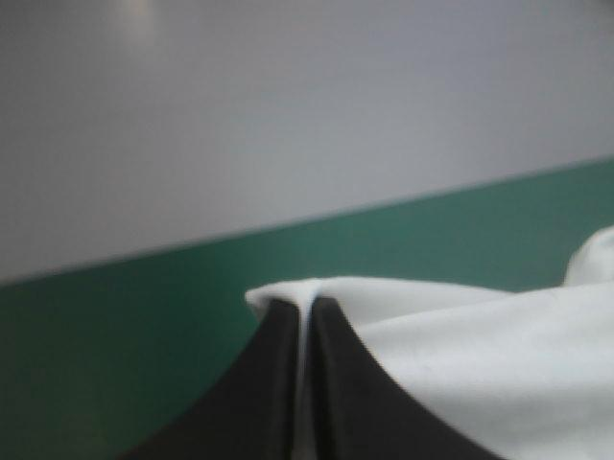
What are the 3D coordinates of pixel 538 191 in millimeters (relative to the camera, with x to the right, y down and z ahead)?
(358, -23, 727)

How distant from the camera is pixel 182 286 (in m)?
0.640

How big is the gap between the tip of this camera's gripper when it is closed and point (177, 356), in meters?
0.493

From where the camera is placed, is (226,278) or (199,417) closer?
(199,417)

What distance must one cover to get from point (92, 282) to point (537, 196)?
0.654m

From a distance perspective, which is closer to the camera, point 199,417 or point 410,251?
point 199,417

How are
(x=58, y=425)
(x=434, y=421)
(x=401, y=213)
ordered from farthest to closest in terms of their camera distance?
(x=401, y=213) → (x=58, y=425) → (x=434, y=421)

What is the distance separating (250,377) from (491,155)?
2.571 feet

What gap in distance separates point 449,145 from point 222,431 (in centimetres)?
80.1

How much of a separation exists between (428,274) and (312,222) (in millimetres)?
183

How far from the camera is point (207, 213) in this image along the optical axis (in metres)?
0.723

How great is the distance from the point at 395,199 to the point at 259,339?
2.130 ft

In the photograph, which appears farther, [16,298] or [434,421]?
[16,298]

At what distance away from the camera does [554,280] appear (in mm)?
612

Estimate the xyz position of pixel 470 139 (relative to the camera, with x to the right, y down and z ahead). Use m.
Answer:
(0.287, -0.115, 0.818)

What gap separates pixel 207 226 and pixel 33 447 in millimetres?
333

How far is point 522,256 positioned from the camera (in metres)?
0.642

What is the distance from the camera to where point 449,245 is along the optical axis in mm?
661

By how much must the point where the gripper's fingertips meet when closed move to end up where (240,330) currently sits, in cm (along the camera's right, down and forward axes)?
(-7.9, 12.2, 46.6)

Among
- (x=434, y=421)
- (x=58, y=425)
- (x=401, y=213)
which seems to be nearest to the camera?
(x=434, y=421)

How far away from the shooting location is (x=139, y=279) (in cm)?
65.2

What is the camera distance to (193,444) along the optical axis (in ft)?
0.201

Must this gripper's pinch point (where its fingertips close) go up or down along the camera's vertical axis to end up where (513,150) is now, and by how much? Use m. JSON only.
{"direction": "up", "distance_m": 0.124}

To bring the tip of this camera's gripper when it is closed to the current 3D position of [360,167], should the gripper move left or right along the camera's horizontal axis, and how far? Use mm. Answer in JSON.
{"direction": "right", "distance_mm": 92}

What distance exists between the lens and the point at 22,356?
579 mm

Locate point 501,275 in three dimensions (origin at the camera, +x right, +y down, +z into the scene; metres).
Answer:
(0.258, 0.091, 0.622)

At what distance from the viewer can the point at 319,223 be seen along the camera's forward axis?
704 millimetres
